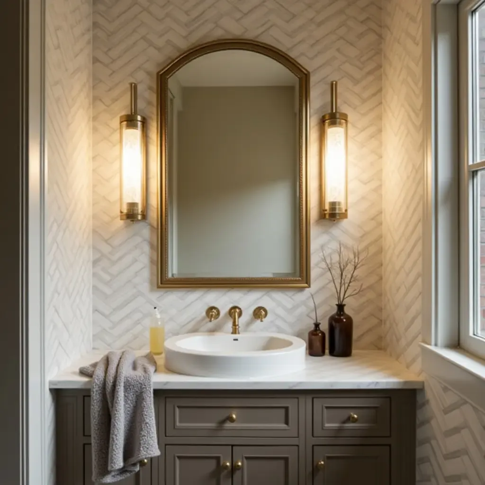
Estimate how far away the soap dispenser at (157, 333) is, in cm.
198.4
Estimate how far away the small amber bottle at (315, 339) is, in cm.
197.9
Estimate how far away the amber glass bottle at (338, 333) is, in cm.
196.5
